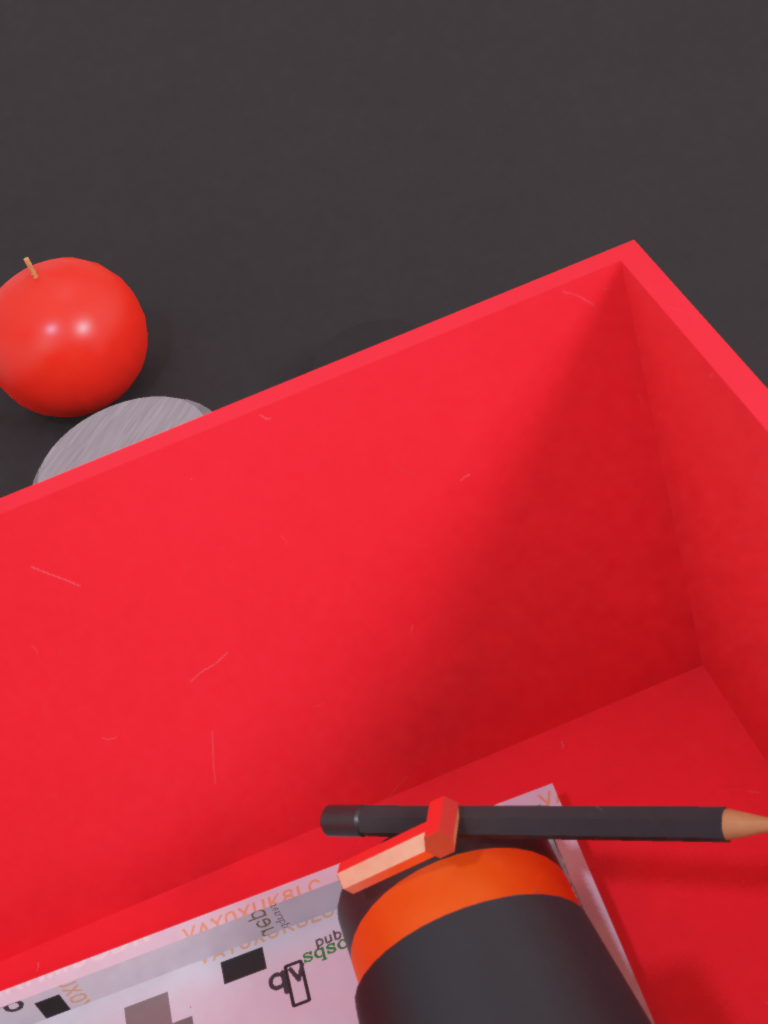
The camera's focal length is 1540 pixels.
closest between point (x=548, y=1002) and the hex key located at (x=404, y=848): point (x=548, y=1002)
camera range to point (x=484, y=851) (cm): 41
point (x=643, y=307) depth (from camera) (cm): 41
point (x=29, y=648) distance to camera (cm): 44
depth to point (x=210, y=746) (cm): 48
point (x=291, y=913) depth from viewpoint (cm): 48
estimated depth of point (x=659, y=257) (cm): 71
